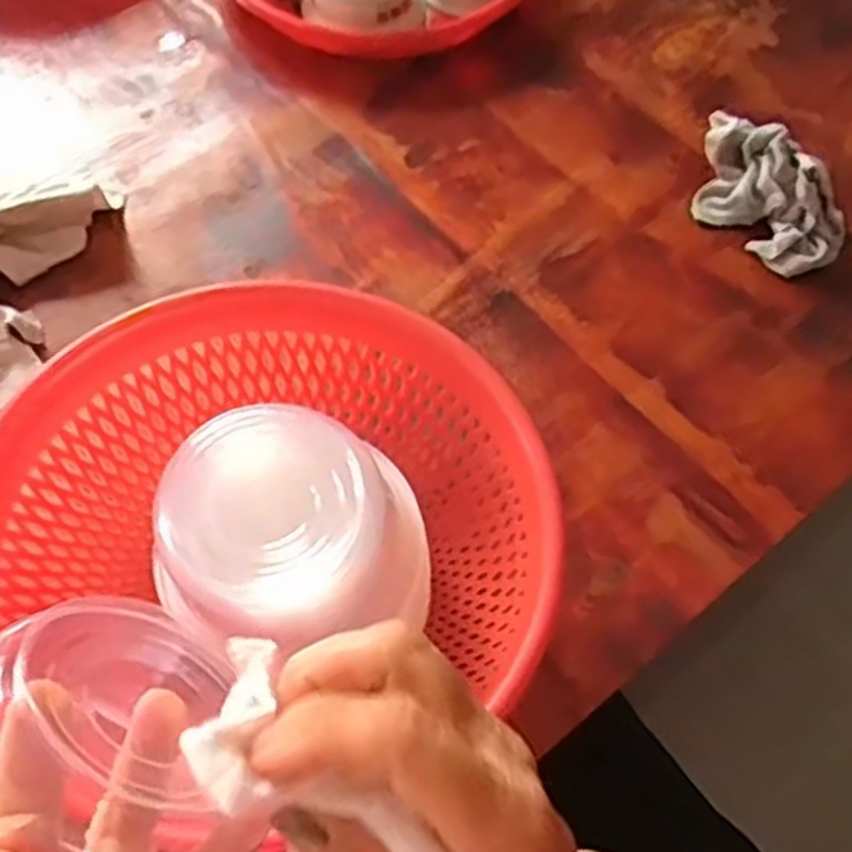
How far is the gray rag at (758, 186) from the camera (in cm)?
56.4
